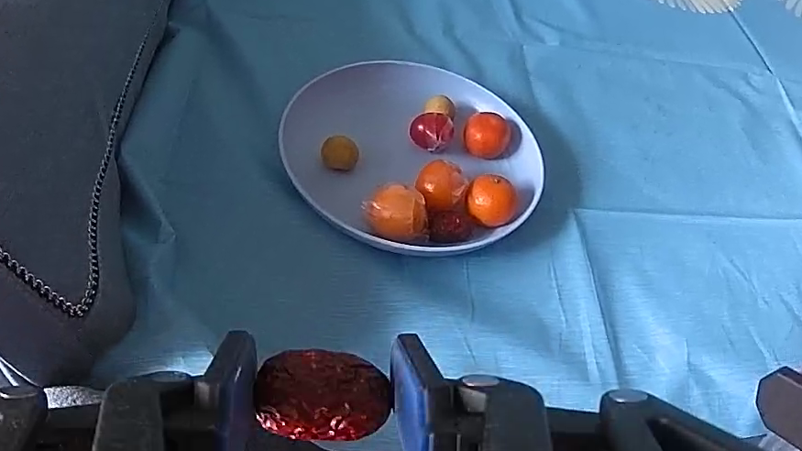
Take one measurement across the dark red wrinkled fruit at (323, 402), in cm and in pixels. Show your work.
True size ≈ 1.9 cm
Edges: (323, 350), (323, 442)
Size in pixels = 442 - 350 = 92 px
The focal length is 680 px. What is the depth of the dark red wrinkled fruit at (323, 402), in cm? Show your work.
Depth = focal length · true size / size in pixels = 680 · 1.9 / 92 = 14.0 cm
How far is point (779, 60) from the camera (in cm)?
67.1
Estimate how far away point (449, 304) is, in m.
0.427
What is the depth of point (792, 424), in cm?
14.3
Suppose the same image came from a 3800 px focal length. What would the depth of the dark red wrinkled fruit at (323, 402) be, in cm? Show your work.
Depth = focal length · true size / size in pixels = 3800 · 1.9 / 92 = 78.5 cm
